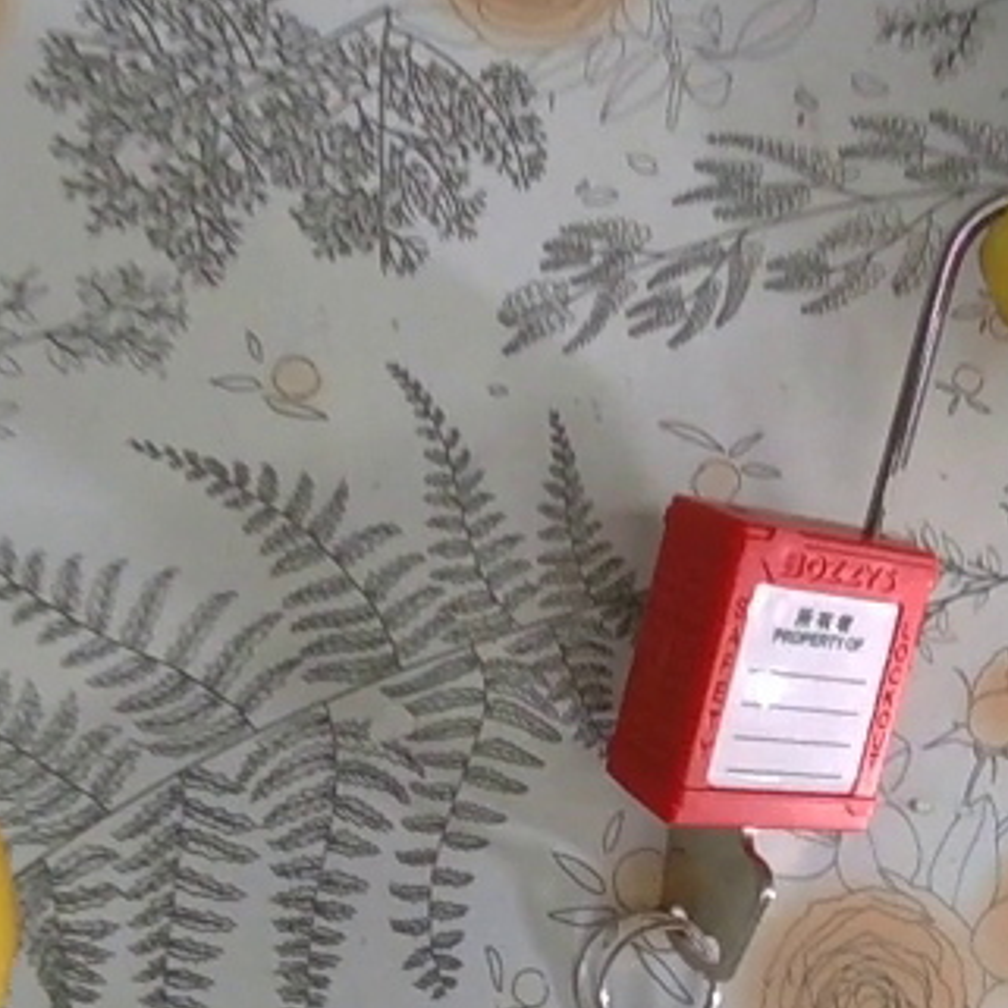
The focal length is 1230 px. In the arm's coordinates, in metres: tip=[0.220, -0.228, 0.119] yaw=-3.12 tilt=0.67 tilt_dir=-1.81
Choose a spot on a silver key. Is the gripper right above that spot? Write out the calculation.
Silver key: pixel (698, 896)
Where the gripper would land: (415, 757)
Gap right in the image ≈ 0.045 m
Gap up in the image ≈ -0.023 m
Image right, in the arm's axes = (cos(yaw), sin(yaw)) = (cos(-3.12), sin(-3.12)) = (-1.000, -0.022)
Image up, in the arm's axes = (-sin(yaw), cos(yaw)) = (0.022, -1.000)
Move = gap right × image right + gap up × image up = 0.045 × (-1.000, -0.022) + (-0.023) × (0.022, -1.000) = (-0.046, 0.022) m
Target = tip + move = (0.220, -0.228) + (-0.046, 0.022) = (0.174, -0.206) m
Length of the move = √((-0.046)² + 0.022²) = 0.051 m
Lined up (within 0.02 m)? 0.051 ≥ 0.02, so no
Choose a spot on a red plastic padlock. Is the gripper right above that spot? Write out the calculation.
Red plastic padlock: pixel (774, 667)
Where the gripper would land: (415, 757)
Gap right in the image ≈ 0.049 m
Gap up in the image ≈ 0.014 m
Image right, in the arm's axes = (cos(yaw), sin(yaw)) = (cos(-3.12), sin(-3.12)) = (-1.000, -0.022)
Image up, in the arm's axes = (-sin(yaw), cos(yaw)) = (0.022, -1.000)
Move = gap right × image right + gap up × image up = 0.049 × (-1.000, -0.022) + 0.014 × (0.022, -1.000) = (-0.049, -0.015) m
Target = tip + move = (0.220, -0.228) + (-0.049, -0.015) = (0.171, -0.243) m
Length of the move = √((-0.049)² + (-0.015)²) = 0.051 m
Lined up (within 0.02 m)? 0.051 ≥ 0.02, so no
